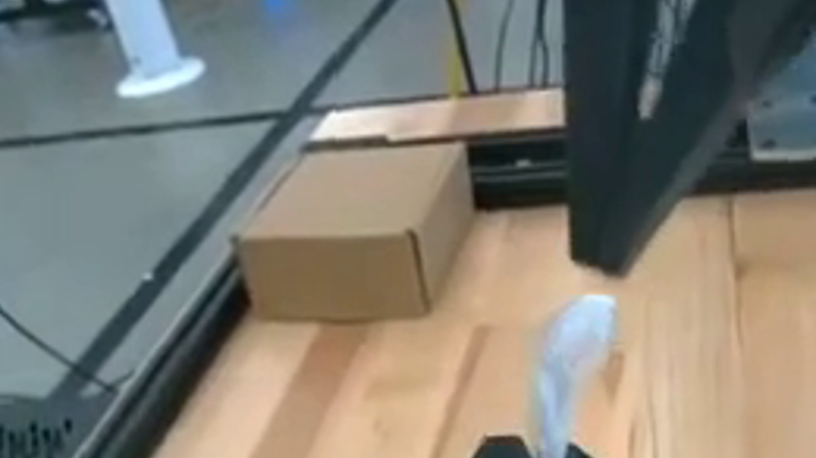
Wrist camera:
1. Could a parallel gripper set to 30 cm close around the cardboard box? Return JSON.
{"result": true}
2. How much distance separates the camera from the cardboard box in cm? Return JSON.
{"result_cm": 52.7}
